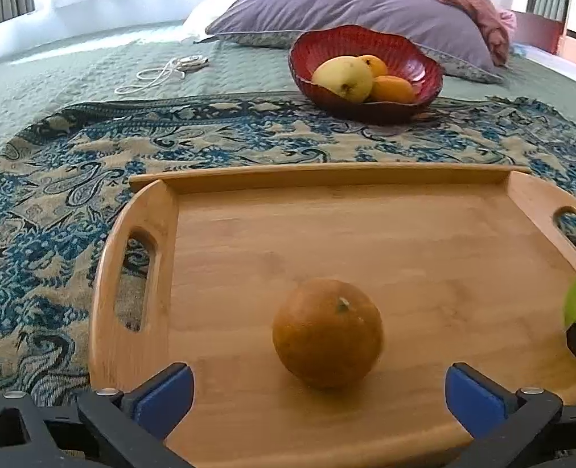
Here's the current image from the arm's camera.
What distance is the purple pillow @ [359, 1] from the camera at? Roughly is fine. Tell me briefly.
Roughly 86 cm.
From this vantage point, how far off is the patterned blanket @ [39, 246]? Roughly is fine. Tell me briefly.
Approximately 29 cm.
Is the distance from the camera to the point at [76, 168] smaller than the distance from the camera to the wooden tray @ [325, 224]?
No.
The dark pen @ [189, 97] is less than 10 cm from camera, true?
I don't see any dark pen in this image.
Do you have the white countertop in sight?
No.
Does this frame include the orange?
Yes.
How far back from the lens is the point at [206, 423]? Roughly is fine. Answer in a sentence.
It's about 18 cm away.
